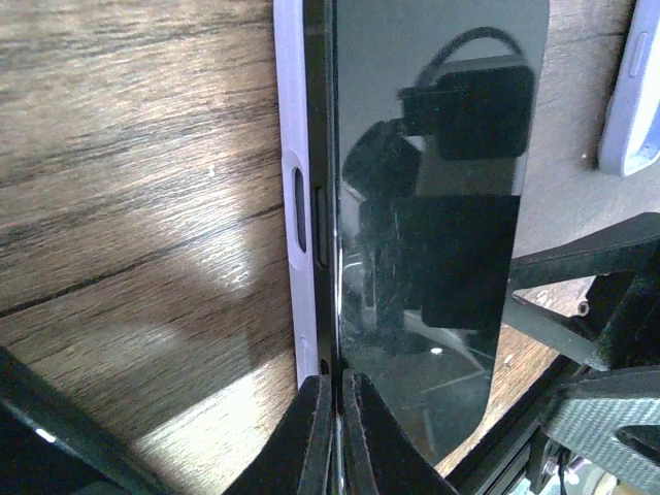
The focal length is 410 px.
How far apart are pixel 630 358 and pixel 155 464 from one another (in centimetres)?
17.8

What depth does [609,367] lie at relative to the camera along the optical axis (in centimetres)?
16.8

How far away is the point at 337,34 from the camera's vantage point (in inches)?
2.80

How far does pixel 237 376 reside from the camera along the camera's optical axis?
0.10 metres

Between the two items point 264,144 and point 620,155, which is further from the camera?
point 620,155

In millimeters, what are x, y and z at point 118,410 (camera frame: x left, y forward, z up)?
(44, 82, -33)

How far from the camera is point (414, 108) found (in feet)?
0.28

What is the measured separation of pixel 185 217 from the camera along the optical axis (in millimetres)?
79

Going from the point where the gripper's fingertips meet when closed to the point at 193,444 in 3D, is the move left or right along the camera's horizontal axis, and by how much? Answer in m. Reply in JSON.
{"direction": "left", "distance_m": 0.035}

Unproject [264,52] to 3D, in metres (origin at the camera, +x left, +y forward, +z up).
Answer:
(0.014, 0.079, 0.039)

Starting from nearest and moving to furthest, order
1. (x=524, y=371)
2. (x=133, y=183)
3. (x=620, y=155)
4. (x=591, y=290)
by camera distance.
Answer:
(x=133, y=183), (x=591, y=290), (x=620, y=155), (x=524, y=371)

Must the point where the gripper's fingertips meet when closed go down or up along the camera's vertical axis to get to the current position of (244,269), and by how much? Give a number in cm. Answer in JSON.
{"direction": "up", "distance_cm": 3.0}

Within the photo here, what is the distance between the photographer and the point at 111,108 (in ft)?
0.21

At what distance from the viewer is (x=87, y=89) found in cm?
6.2

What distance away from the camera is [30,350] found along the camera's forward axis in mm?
68

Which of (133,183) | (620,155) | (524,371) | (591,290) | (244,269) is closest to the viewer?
(133,183)

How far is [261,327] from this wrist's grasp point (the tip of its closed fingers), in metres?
0.03

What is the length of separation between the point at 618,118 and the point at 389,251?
17.0 cm

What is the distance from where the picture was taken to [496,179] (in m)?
0.11

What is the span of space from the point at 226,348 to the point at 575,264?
4.87 inches

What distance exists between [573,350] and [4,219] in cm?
18.5

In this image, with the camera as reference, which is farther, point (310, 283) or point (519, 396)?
point (519, 396)

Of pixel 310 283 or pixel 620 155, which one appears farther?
pixel 620 155

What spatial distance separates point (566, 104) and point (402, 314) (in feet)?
0.41

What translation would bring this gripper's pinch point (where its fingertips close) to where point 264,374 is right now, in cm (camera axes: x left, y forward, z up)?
(1.9, 1.0, 0.2)

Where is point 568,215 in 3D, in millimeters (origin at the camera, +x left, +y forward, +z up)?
(-120, 205, 19)

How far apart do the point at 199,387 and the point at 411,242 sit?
0.199 ft
